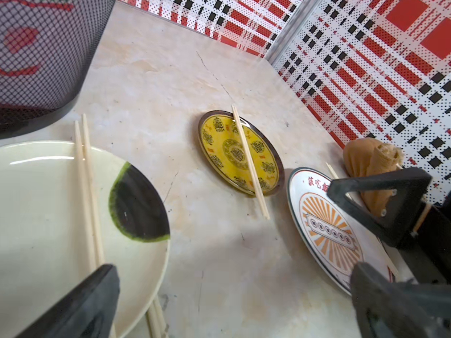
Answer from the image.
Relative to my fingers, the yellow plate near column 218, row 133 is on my left.
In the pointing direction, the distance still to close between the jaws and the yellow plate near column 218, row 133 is 10.8 inches.
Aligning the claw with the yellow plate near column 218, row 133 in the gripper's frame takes 0.9 inches left and 3.0 inches down.
